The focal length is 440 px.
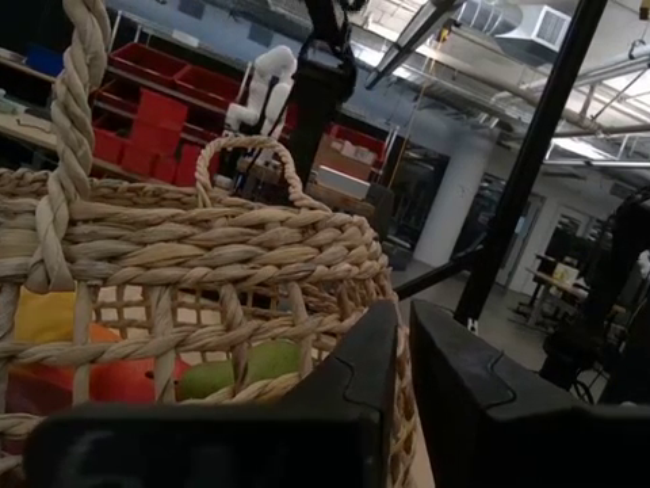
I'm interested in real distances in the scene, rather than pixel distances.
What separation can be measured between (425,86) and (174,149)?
140.19 inches

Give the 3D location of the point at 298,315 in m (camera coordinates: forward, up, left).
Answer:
(0.181, -0.029, 0.010)

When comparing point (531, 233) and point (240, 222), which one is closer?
point (240, 222)

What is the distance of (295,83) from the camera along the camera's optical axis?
0.694 metres

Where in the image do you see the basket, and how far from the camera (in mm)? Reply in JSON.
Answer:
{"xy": [175, 258], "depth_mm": 166}

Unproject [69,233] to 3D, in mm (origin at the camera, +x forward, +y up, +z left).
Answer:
(161, 3, 88)

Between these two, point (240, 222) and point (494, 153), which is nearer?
point (240, 222)

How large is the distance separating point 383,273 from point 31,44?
6.088 metres

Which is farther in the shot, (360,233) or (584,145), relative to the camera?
(584,145)

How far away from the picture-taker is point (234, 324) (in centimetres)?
16.8

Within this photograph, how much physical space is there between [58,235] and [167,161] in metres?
2.318

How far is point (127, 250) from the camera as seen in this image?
16.4 centimetres

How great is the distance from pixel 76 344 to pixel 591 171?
5563mm

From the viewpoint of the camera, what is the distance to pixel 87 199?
6.74 inches

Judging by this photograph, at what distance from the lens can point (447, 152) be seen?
501.0cm

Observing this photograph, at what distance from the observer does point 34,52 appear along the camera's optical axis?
15.899 ft

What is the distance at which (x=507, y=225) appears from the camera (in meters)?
0.760

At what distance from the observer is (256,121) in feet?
8.612
